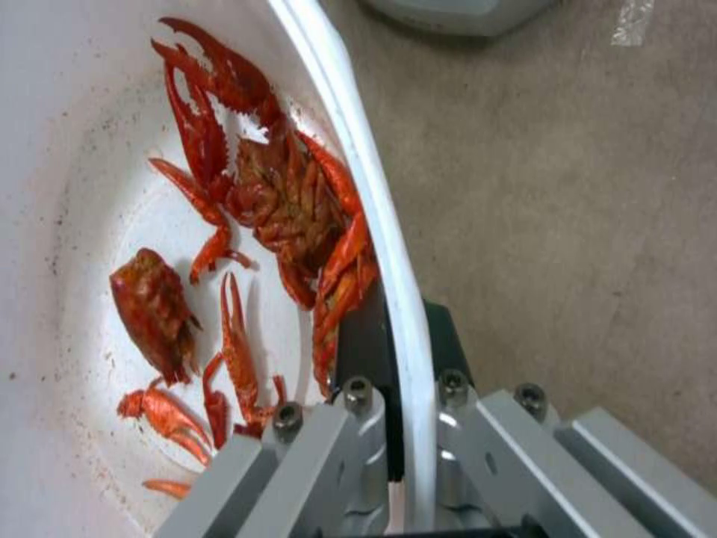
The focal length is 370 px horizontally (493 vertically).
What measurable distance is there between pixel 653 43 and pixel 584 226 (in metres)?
0.244

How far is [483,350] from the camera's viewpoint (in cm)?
73.0

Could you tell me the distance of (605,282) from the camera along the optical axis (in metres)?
0.650

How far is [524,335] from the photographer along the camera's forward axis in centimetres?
70.2

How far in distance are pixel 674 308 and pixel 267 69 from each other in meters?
0.753

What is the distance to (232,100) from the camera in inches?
6.54

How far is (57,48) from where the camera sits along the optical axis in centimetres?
16.1

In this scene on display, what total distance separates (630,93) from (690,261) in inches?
9.24

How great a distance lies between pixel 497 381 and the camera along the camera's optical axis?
727mm

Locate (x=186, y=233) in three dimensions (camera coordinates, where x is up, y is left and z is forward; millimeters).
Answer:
(14, 93, 196)

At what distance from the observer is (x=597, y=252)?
65.0cm

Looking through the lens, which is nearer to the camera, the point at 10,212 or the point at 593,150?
the point at 10,212

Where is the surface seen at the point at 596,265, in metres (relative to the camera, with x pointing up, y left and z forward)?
(0.004, -0.429, 0.652)

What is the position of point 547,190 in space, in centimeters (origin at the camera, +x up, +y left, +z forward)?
(10.9, -34.9, 66.8)

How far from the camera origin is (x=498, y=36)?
2.206 feet

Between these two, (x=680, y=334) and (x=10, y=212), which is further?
(x=680, y=334)

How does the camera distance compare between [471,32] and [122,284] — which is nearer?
[122,284]

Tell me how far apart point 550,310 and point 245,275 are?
649 millimetres

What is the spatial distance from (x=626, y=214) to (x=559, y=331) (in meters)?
0.190

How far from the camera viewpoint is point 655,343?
633 millimetres

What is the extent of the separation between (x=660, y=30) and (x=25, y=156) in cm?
82.6
